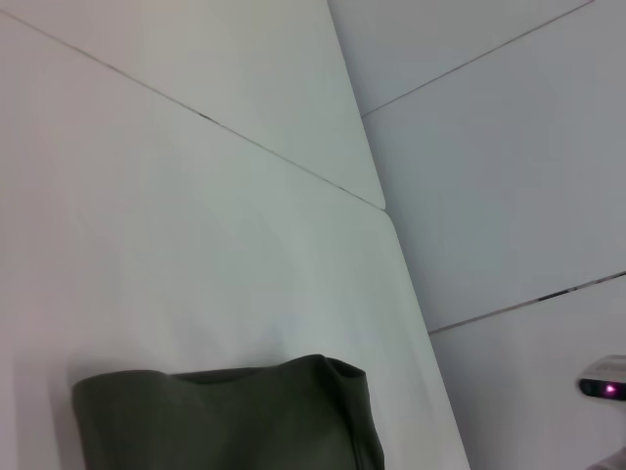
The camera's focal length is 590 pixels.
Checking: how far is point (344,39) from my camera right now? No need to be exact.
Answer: 41 in.
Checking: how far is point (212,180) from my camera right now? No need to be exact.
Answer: 20 in.
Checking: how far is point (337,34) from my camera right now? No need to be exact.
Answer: 41 in.
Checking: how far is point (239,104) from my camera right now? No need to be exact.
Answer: 24 in.
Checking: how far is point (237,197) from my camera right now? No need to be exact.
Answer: 21 in.
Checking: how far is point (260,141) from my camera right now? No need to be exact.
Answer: 24 in.
